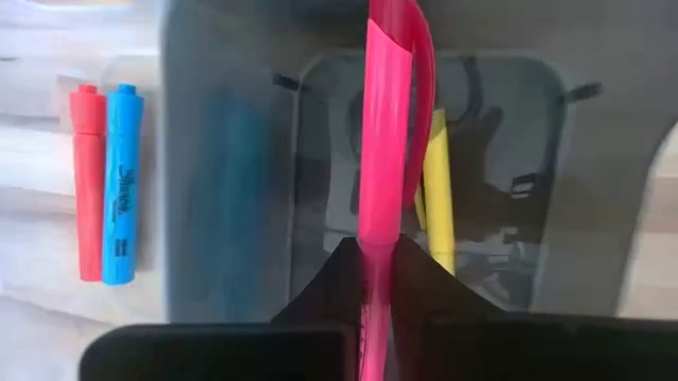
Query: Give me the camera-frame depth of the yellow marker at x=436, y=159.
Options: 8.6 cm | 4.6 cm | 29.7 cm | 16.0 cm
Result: 16.0 cm
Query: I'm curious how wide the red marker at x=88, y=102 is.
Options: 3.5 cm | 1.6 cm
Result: 1.6 cm
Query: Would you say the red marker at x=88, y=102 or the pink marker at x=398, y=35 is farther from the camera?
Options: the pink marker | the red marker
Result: the red marker
